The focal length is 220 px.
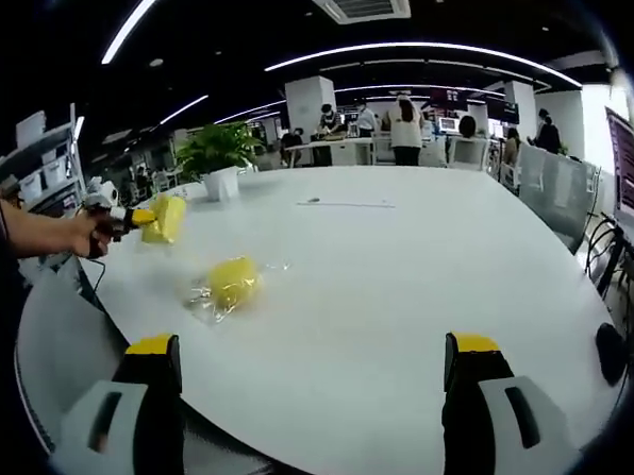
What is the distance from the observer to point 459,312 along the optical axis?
22.6 centimetres

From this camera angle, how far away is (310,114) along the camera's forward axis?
4.800 m

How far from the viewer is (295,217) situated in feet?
1.873

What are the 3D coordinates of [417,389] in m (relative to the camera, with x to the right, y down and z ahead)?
(0.094, 0.141, 0.157)

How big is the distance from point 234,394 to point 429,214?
20.47 inches

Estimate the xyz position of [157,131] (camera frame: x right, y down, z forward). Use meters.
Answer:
(-4.465, -3.028, 4.617)

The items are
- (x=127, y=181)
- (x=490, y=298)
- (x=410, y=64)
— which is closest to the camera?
(x=490, y=298)

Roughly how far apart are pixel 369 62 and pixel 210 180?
491.5cm

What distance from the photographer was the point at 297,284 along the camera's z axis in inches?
12.98

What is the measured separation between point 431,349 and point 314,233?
336 millimetres

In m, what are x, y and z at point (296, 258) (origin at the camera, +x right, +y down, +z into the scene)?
(-0.037, 0.038, 0.396)

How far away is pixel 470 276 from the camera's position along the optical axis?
0.904 feet

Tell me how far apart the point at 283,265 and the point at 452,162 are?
2.288 metres

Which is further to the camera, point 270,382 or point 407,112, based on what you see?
point 407,112

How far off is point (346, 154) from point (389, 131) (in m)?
0.765

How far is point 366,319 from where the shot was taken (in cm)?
25.1

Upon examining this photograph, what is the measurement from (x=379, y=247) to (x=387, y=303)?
0.468 feet

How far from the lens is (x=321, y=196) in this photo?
70.6 centimetres

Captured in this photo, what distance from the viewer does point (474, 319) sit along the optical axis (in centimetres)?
20.9

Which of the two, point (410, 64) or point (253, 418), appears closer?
point (253, 418)

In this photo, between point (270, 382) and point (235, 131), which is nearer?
point (270, 382)

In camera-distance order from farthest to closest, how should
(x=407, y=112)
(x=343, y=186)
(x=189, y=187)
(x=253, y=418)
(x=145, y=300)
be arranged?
(x=407, y=112) > (x=189, y=187) > (x=343, y=186) > (x=145, y=300) > (x=253, y=418)

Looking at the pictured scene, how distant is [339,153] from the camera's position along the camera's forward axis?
3.050 metres
